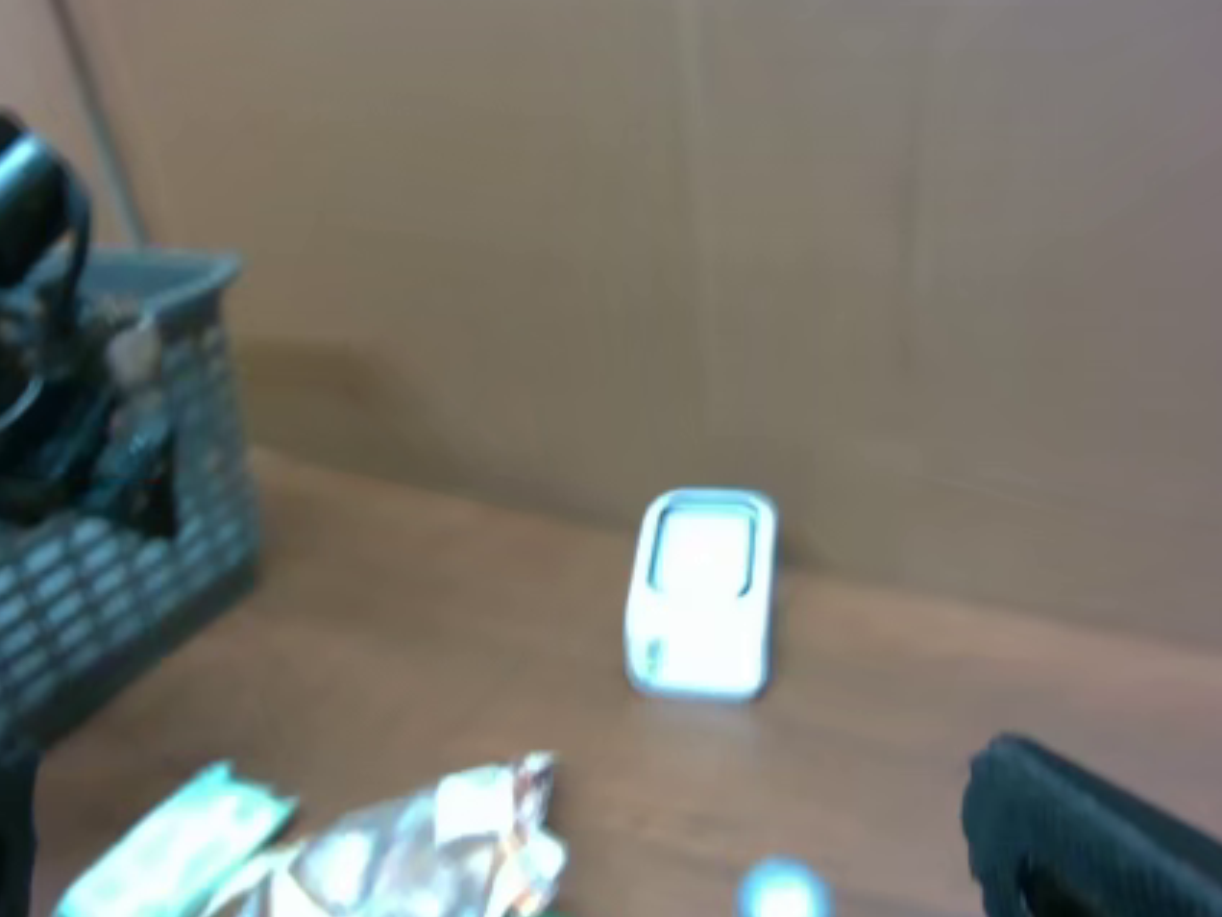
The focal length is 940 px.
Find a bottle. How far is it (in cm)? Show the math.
Location: (770, 915)
Edges: (736, 906), (834, 906)
Size in the image = 834 - 736 = 98 px
Actual size ≈ 3.2 cm
Distance from the camera = focal length × actual size / size in the image = 940 × 3.2 / 98 = 30.7 cm
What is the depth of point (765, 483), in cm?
72.7
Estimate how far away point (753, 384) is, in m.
0.69
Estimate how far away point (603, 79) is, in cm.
64.9
